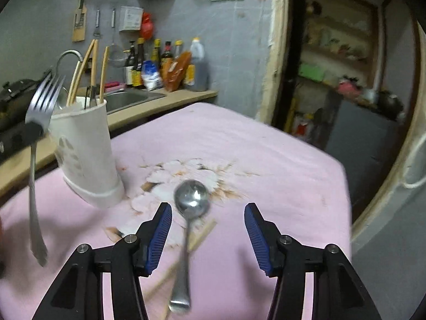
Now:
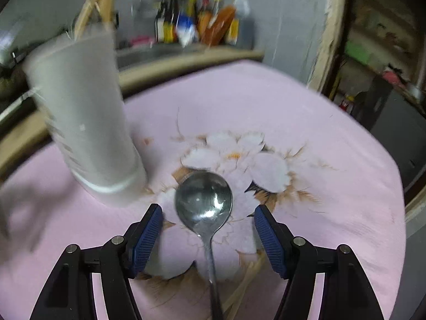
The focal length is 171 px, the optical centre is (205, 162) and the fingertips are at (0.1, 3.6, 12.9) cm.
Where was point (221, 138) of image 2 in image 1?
[172, 164]
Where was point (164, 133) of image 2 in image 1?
[135, 163]
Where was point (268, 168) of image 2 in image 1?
[202, 178]
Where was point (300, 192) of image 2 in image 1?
[226, 191]
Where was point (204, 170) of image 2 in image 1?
[161, 183]
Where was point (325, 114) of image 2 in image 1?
[257, 136]
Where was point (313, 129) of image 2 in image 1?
[243, 149]
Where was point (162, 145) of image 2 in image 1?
[134, 170]
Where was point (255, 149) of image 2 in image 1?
[194, 168]
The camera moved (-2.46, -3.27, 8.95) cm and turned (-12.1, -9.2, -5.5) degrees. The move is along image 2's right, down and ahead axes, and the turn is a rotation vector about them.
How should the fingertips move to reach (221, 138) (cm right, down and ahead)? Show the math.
Same point in image 1: (172, 164)
Lens distortion: small
Corrected for the turn = (172, 164) rotated by (12.1, 9.2, 5.5) degrees = (201, 126)
Disparity in x = 201 - 221 = -20 px
Pixels from centre = 201 - 205 = -4 px
Depth = (focal length * move right - pixels from centre * move ahead) / disparity = (171 * (-2.46) - (-4) * 8.95) / (-20) = (-420.66 - (-35.8)) / (-20) = -384.86 / (-20) = 19.2 cm
Right of the camera = (x - centre x) * depth / focal length = (221 - 205) * 19.2 / 171 = 1.8 cm
Down from the camera = (y - centre y) * depth / focal length = (138 - 162) * 19.2 / 171 = -2.7 cm
From the fingertips = (right, down, depth) - fingertips = (1.8, -2.7, 19.2) - (0.1, 3.6, 12.9) = (1.7, -6.3, 6.3) cm
Between the fingers? no
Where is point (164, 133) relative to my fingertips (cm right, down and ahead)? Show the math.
Same point in image 1: (135, 163)
Lens distortion: small
Corrected for the turn = (135, 163) rotated by (12.1, 9.2, 5.5) degrees = (166, 122)
Disparity in y = 122 - 133 = -11 px
Pixels from centre = 122 - 162 = -40 px
Depth = (focal length * move down - pixels from centre * move ahead) / disparity = (171 * (-3.27) - (-40) * 8.95) / (-11) = (-559.17 - (-358)) / (-11) = -201.17 / (-11) = 18.3 cm
Right of the camera = (x - centre x) * depth / focal length = (164 - 205) * 18.3 / 171 = -4.4 cm
Down from the camera = (y - centre y) * depth / focal length = (133 - 162) * 18.3 / 171 = -3.1 cm
From the fingertips = (right, down, depth) - fingertips = (-4.4, -3.1, 18.3) - (0.1, 3.6, 12.9) = (-4.5, -6.7, 5.4) cm
Between the fingers? no
